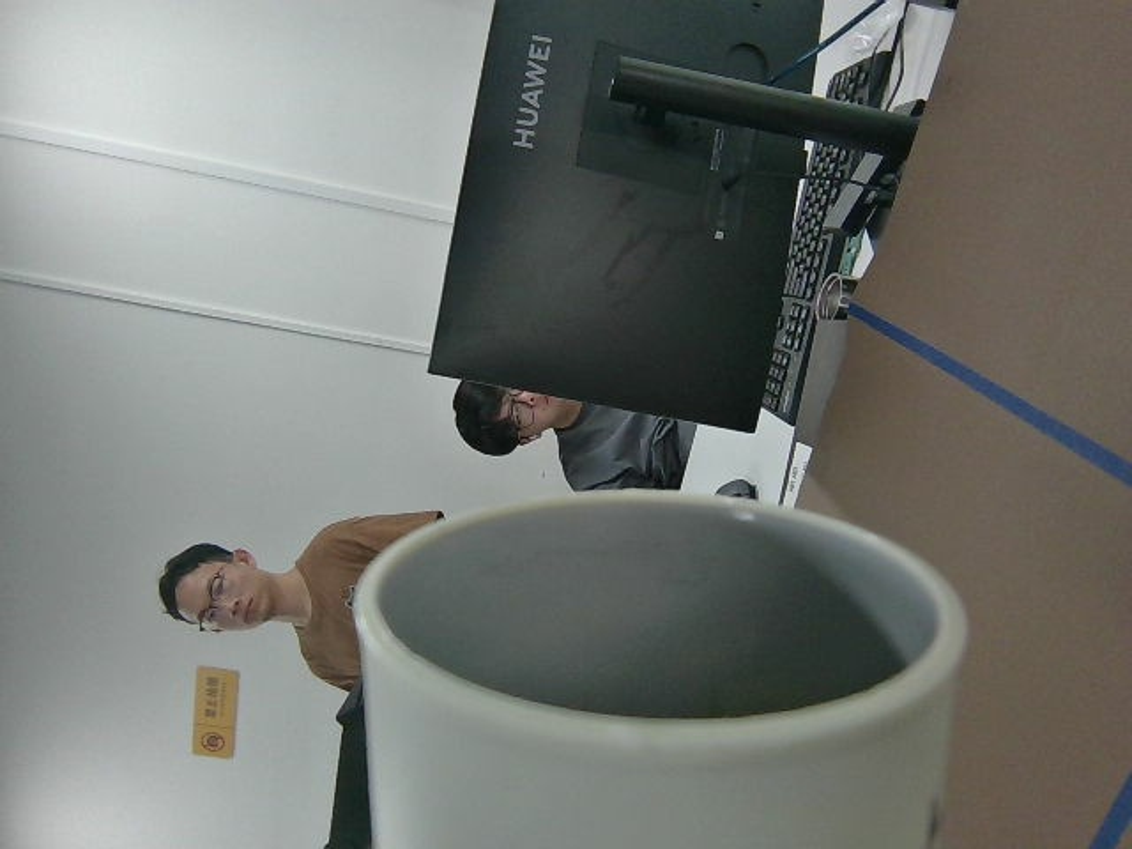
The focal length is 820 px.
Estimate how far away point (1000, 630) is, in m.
0.452
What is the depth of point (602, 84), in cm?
75.2
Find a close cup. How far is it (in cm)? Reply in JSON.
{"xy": [655, 706], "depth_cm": 15.7}
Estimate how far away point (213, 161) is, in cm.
241.0
